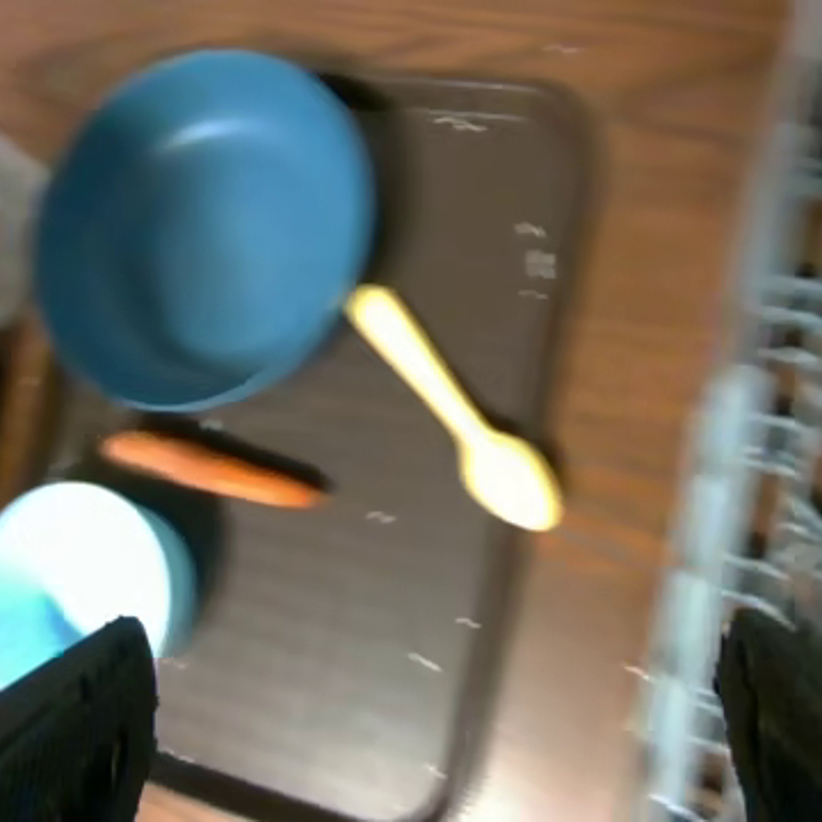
Query: What forward distance along the gripper's pointing direction separates the fingertips from the yellow spoon?
(a) 42.1 cm (b) 24.3 cm
Result: (b)
Query: Tell me how to nudge the arm so it's aiming right at the tray seen at (325, 686).
(a) left: 5.2 cm, down: 22.4 cm (b) right: 5.2 cm, down: 22.4 cm (c) left: 5.2 cm, up: 22.4 cm (d) right: 5.2 cm, up: 22.4 cm
Result: (a)
Query: What direction, left or right, puts the gripper in line with the yellow spoon?
(a) left (b) right
Result: (b)
Query: Along the line the hand is pointing, how far ahead of the fingertips does the tray seen at (325, 686) lie?
(a) 11.6 cm (b) 6.1 cm (c) 22.1 cm (d) 3.2 cm
Result: (c)
